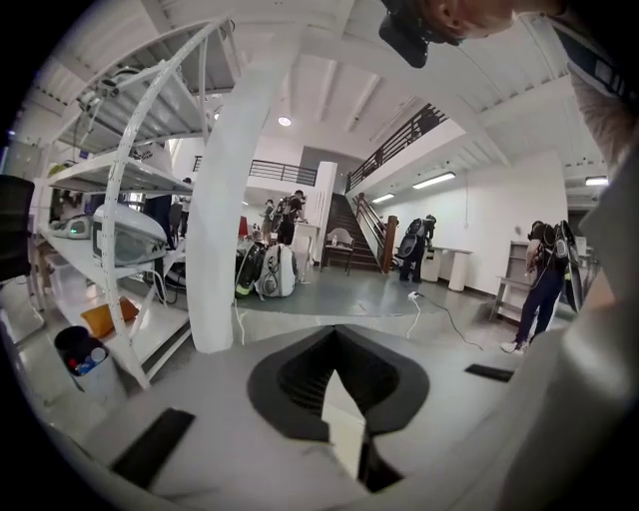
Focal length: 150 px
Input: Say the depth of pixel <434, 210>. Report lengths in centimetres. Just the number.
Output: 305.6
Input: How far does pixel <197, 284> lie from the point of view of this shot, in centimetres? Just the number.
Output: 63.9
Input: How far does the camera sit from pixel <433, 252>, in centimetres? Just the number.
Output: 261.4
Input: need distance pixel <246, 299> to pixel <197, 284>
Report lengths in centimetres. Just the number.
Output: 36.8
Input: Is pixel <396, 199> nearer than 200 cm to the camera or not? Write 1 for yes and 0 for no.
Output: 0
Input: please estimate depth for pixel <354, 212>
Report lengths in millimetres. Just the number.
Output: 4811
